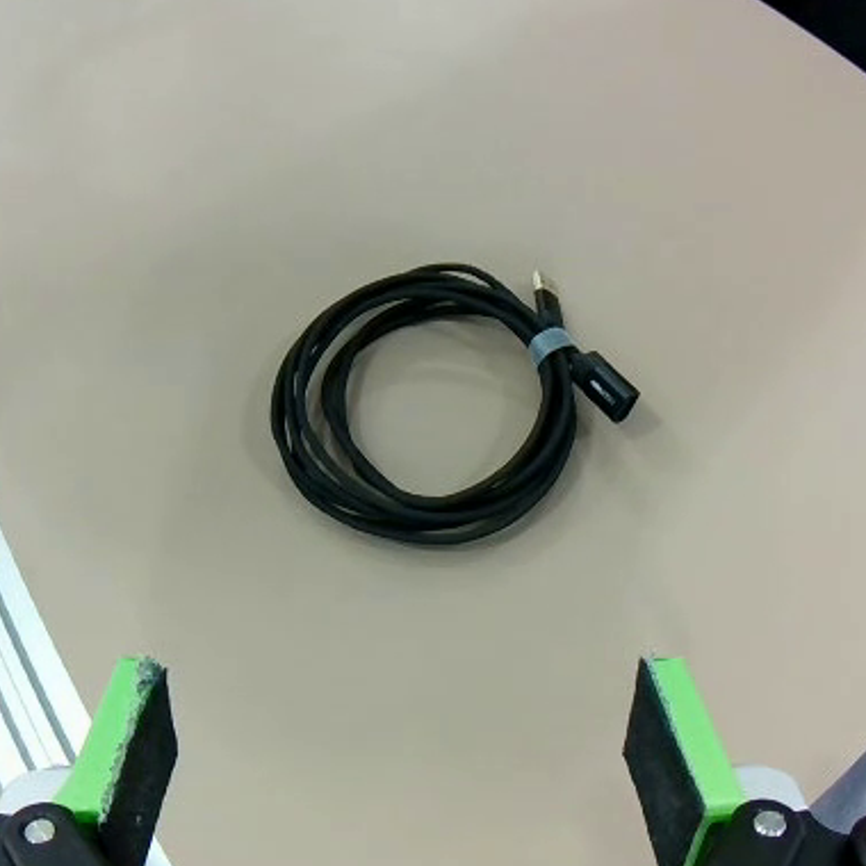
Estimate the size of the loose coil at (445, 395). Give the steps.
Actual size ≈ 15.2 cm
Endpoints: (315, 507), (558, 299)
Size in the image = √((558 - 315)² + (507 - 299)²) = 320 px
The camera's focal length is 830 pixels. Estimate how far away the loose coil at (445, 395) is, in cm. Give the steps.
Distance from the camera = focal length · actual size / size in the image = 830 · 15.2 / 320 = 39.4 cm
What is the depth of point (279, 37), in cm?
51.1
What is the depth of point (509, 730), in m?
0.318
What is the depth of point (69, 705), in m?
0.496
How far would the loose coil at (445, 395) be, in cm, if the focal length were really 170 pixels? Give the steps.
Distance from the camera = focal length · actual size / size in the image = 170 · 15.2 / 320 = 8.1 cm
